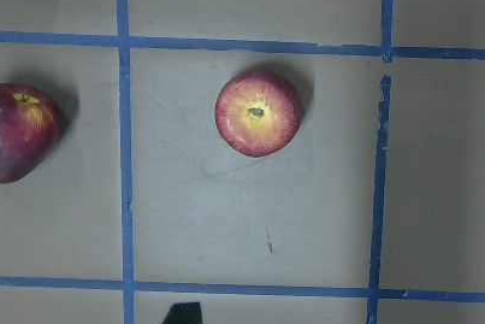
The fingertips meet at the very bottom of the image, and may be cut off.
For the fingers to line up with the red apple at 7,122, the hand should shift 27.4 cm left.
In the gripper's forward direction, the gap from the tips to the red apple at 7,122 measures 29.6 cm.
